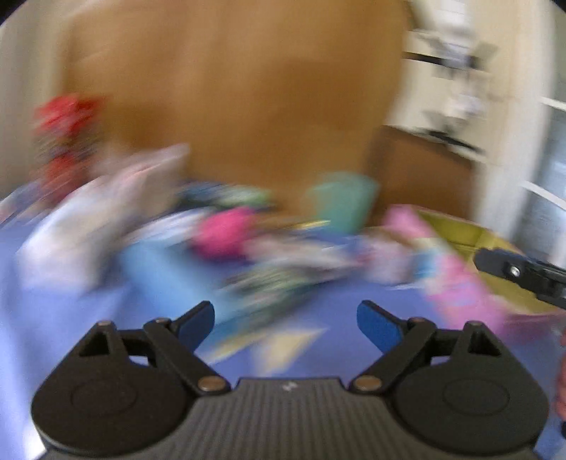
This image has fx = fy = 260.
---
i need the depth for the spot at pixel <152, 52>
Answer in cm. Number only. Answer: 34.3
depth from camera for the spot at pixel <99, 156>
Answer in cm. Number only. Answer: 40.3
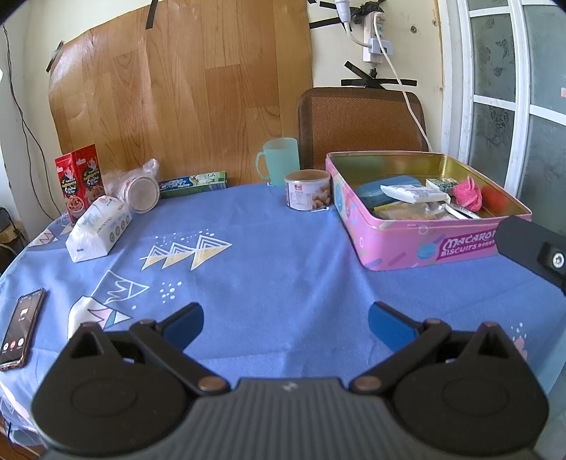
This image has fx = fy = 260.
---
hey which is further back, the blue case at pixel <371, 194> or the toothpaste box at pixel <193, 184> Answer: toothpaste box
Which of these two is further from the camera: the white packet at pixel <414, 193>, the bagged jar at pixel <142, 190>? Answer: bagged jar
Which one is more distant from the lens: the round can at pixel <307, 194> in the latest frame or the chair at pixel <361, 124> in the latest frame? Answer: chair
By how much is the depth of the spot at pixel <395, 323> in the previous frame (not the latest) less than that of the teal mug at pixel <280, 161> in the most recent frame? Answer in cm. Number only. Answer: 47.2
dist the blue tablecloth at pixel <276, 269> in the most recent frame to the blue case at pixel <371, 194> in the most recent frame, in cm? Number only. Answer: 21.3
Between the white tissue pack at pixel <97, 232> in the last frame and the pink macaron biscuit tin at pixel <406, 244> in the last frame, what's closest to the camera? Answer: pink macaron biscuit tin
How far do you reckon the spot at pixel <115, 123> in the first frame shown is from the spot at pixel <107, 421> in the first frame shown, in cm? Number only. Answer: 55.0
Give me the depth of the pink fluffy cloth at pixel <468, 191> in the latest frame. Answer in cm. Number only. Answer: 38.6
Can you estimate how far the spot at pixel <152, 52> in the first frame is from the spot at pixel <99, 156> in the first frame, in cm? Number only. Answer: 23.0
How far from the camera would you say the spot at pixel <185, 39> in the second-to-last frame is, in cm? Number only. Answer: 34.1
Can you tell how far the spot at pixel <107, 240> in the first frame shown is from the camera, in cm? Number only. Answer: 24.3
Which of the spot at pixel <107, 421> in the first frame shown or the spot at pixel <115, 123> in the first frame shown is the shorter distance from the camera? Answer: spot at pixel <107, 421> in the first frame shown
